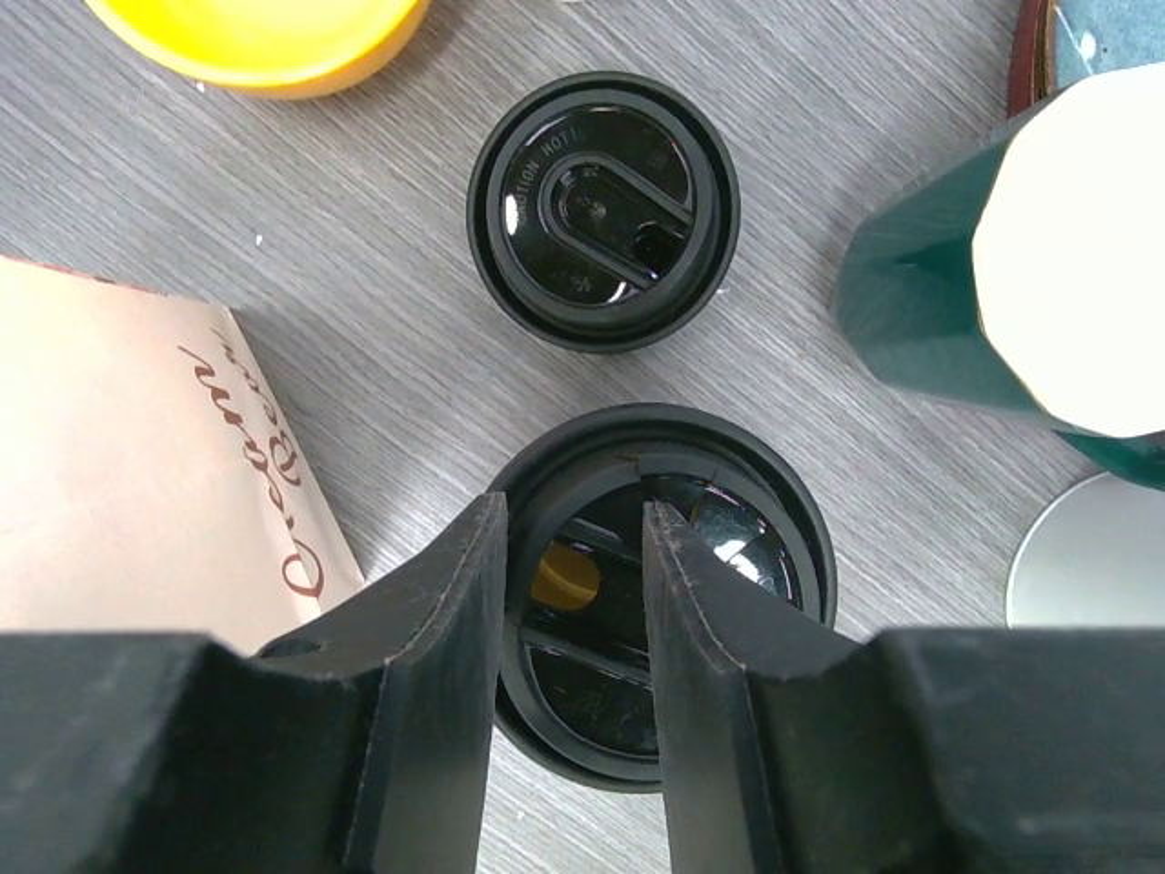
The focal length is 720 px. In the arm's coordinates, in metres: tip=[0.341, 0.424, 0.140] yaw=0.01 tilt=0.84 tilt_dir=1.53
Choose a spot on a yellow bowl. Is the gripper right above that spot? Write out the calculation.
Yellow bowl: pixel (257, 46)
Spot straight below the gripper: (571, 517)
Error right in the image ≈ -0.099 m
Error up in the image ≈ 0.140 m
Image right, in the arm's axes = (cos(yaw), sin(yaw)) = (cos(0.01), sin(0.01)) = (1.000, 0.010)
Image up, in the arm's axes = (-sin(yaw), cos(yaw)) = (-0.010, 1.000)
Move = error right × image right + error up × image up = -0.099 × (1.000, 0.010) + 0.140 × (-0.010, 1.000) = (-0.100, 0.139) m
Target = tip + move = (0.341, 0.424) + (-0.100, 0.139) = (0.241, 0.563) m
Length of the move = √((-0.100)² + 0.139²) = 0.171 m
Lined up (within 0.02 m)? 0.171 ≥ 0.02, so no
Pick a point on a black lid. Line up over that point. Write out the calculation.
Black lid: pixel (605, 201)
Spot straight below the gripper: (571, 517)
Error right in the image ≈ 0.013 m
Error up in the image ≈ 0.088 m
Image right, in the arm's axes = (cos(yaw), sin(yaw)) = (cos(0.01), sin(0.01)) = (1.000, 0.010)
Image up, in the arm's axes = (-sin(yaw), cos(yaw)) = (-0.010, 1.000)
Move = error right × image right + error up × image up = 0.013 × (1.000, 0.010) + 0.088 × (-0.010, 1.000) = (0.012, 0.088) m
Target = tip + move = (0.341, 0.424) + (0.012, 0.088) = (0.353, 0.512) m
Length of the move = √(0.012² + 0.088²) = 0.089 m
Lined up already (within 0.02 m)? 0.089 ≥ 0.02, so no
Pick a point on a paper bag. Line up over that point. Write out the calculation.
Paper bag: pixel (164, 505)
Spot straight below the gripper: (571, 517)
Error right in the image ≈ -0.090 m
Error up in the image ≈ 0.002 m
Image right, in the arm's axes = (cos(yaw), sin(yaw)) = (cos(0.01), sin(0.01)) = (1.000, 0.010)
Image up, in the arm's axes = (-sin(yaw), cos(yaw)) = (-0.010, 1.000)
Move = error right × image right + error up × image up = -0.090 × (1.000, 0.010) + 0.002 × (-0.010, 1.000) = (-0.090, 0.001) m
Target = tip + move = (0.341, 0.424) + (-0.090, 0.001) = (0.251, 0.425) m
Length of the move = √((-0.090)² + 0.001²) = 0.090 m
Lined up already (within 0.02 m)? 0.090 ≥ 0.02, so no
